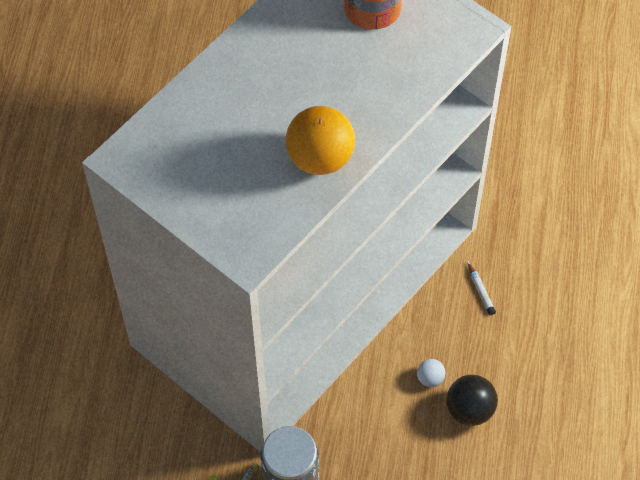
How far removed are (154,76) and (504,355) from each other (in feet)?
2.333

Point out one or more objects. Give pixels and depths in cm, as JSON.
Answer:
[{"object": "ball", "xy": [472, 400], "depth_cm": 218.7}]

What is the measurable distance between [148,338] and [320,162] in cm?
52.8

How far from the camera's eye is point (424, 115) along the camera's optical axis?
6.165 feet

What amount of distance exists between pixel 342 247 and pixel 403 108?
206 mm

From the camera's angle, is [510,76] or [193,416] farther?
[510,76]

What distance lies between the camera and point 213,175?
72.43 inches

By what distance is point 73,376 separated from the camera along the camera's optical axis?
2.280 metres

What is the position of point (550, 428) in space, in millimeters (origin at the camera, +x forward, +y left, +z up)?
(2240, -323, -264)

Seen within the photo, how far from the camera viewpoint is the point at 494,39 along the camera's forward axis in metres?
1.927

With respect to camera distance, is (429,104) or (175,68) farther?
(175,68)

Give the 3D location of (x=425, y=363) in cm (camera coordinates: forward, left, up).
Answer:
(224.8, -14.8, -17.3)

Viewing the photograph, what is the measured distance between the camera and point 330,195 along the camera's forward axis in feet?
5.993

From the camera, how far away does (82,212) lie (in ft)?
7.891

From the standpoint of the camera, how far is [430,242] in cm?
236.5

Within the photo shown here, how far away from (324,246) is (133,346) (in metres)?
0.438

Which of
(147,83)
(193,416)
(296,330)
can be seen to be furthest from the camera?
(147,83)

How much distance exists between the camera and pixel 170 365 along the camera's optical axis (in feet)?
7.307
